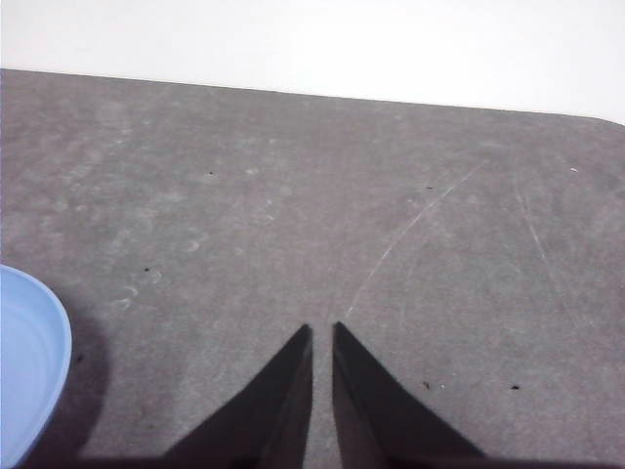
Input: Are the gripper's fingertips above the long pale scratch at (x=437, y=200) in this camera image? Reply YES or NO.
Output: NO.
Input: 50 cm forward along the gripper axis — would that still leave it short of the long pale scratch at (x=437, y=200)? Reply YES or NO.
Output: NO.
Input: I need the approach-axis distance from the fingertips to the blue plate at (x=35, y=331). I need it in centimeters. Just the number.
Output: 10.5
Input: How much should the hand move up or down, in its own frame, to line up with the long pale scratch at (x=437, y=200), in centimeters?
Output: down by 5.7
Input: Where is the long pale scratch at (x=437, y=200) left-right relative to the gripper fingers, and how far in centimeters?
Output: right by 11.7
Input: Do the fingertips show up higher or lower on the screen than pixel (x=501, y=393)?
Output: Higher.
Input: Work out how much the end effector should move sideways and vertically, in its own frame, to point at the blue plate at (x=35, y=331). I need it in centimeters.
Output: left by 15.9, then down by 6.8
